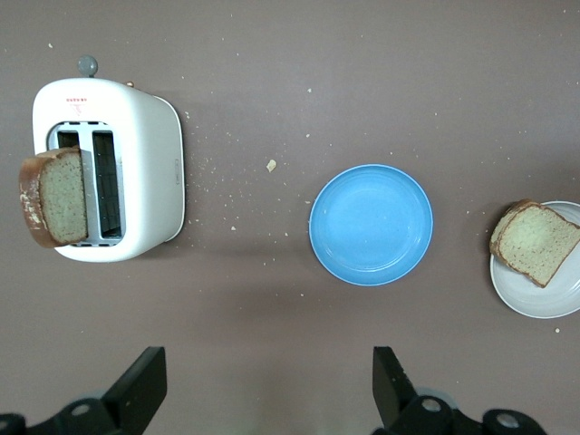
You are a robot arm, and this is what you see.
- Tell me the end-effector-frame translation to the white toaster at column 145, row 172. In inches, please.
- Left 6.7 inches / up 3.9 inches / forward 10.7 inches
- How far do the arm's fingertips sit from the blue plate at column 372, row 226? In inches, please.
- 17.4 inches
